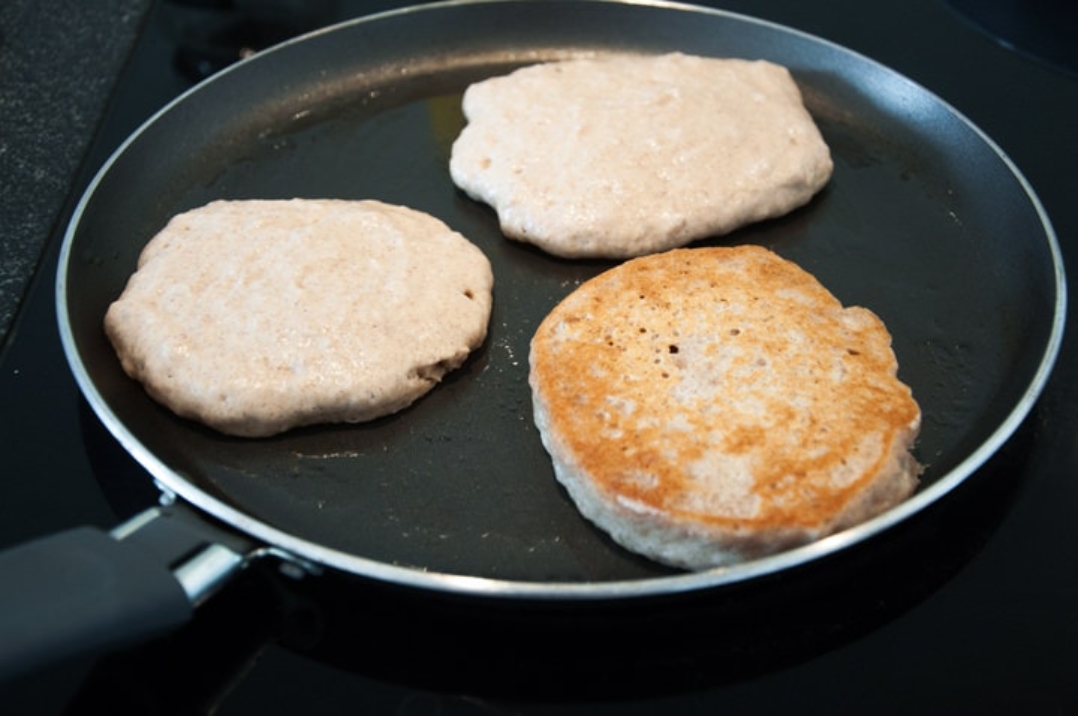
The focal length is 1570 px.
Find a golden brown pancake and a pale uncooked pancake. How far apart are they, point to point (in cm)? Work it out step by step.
Golden brown pancake: pixel (722, 405), depth ≈ 41.7 cm
Pale uncooked pancake: pixel (300, 310), depth ≈ 45.0 cm
Offset across the image ≈ 12.0 cm
Depth offset = 45.0 - 41.7 = 3.3 cm
Straight-line distance = sqrt(offset across the image^2 + depth offset^2) = sqrt(12.0^2 + 3.3^2) = 12.4 cm
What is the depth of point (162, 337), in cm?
44.0
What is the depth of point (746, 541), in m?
0.386
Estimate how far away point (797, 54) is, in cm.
55.8
